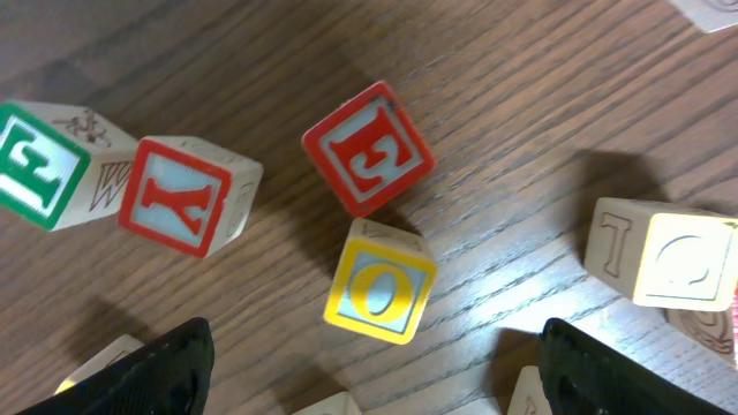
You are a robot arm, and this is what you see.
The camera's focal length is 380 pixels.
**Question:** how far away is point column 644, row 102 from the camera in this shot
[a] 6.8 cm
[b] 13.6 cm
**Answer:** b

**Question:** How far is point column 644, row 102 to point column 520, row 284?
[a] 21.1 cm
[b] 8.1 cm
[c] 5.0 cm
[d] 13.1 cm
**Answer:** b

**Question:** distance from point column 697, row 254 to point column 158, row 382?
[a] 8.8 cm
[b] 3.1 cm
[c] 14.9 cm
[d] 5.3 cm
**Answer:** c

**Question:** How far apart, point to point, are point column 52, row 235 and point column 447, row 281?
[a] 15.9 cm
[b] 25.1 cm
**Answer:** a

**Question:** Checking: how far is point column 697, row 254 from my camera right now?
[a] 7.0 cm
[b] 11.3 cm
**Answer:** b

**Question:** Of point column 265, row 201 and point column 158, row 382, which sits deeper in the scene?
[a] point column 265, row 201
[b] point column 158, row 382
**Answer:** a

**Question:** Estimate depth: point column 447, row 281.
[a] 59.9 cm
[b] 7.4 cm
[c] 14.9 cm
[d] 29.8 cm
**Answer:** c

